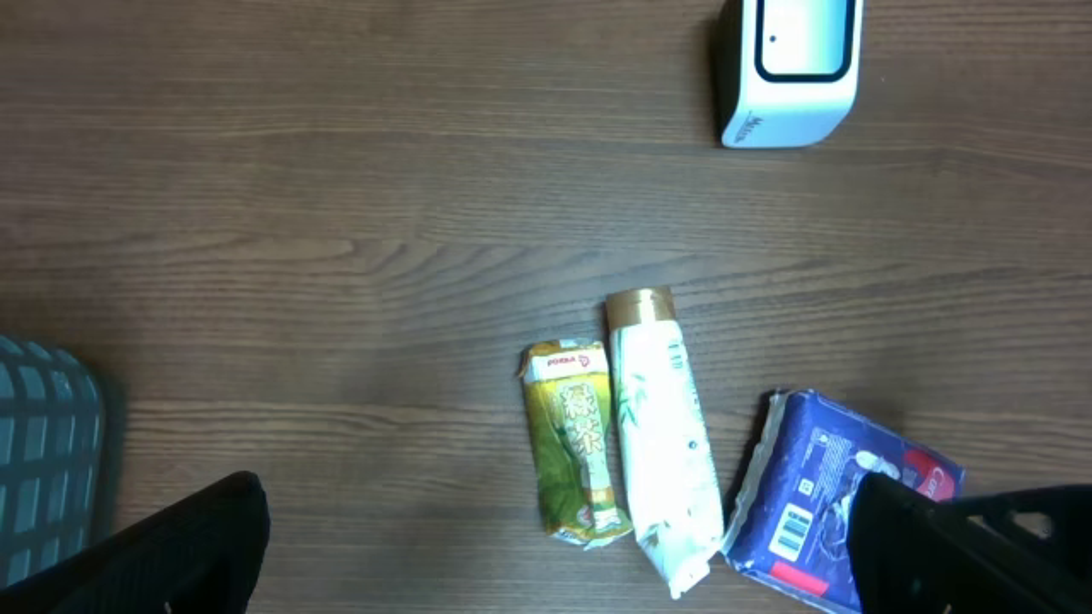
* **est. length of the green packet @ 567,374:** 0.135 m
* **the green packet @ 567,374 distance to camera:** 0.371 m
